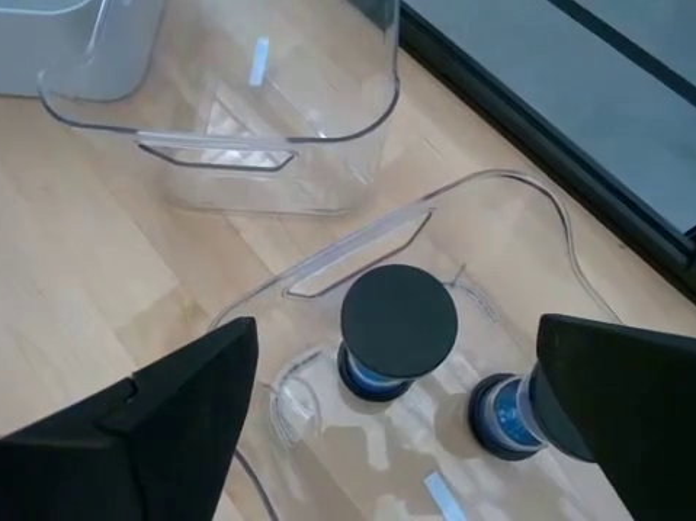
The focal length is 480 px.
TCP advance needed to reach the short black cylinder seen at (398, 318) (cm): 7.1
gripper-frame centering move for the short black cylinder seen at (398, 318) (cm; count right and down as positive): [0.5, 3.2]
